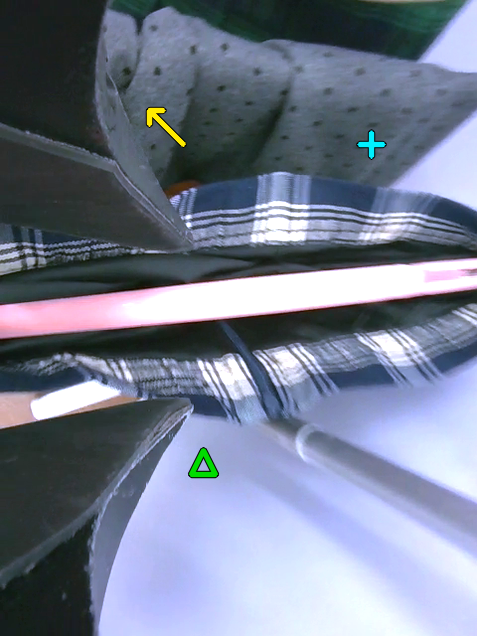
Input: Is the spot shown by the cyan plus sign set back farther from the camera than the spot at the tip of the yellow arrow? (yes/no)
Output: yes
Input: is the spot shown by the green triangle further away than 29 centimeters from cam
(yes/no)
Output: yes
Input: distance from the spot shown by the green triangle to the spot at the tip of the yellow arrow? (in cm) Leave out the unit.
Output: 38
